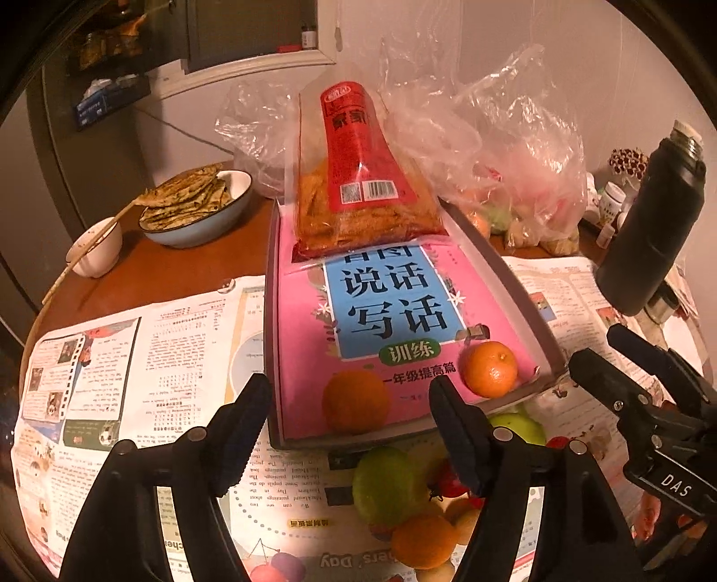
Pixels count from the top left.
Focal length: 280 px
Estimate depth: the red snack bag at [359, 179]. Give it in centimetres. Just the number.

26.3

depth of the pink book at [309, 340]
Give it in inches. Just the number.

8.8

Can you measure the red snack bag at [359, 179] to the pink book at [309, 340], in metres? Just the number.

0.168

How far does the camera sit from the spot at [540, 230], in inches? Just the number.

12.0

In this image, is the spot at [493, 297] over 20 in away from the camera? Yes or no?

No.

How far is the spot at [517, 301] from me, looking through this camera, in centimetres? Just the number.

23.4

